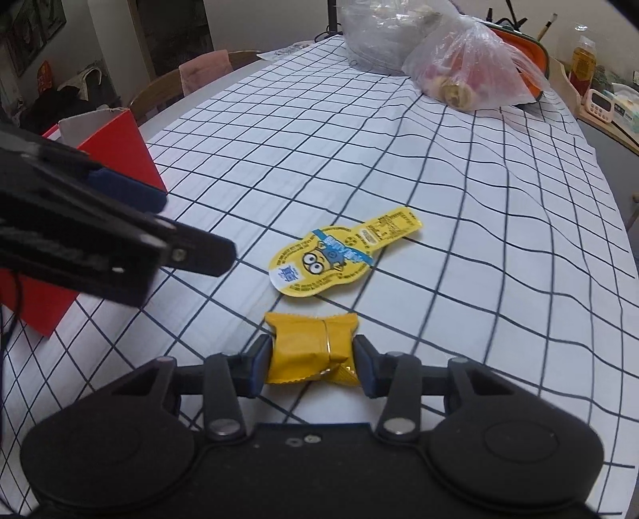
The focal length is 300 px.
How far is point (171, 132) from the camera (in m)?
0.39
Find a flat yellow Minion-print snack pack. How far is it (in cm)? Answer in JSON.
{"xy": [339, 255], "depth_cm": 20.5}
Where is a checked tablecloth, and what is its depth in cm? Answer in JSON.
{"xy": [359, 159], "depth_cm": 29.0}
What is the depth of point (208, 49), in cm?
229.2
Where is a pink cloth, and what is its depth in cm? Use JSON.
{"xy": [204, 68], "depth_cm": 65.4}
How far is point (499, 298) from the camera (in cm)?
18.0
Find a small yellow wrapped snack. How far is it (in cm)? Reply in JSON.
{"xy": [312, 347], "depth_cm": 13.5}
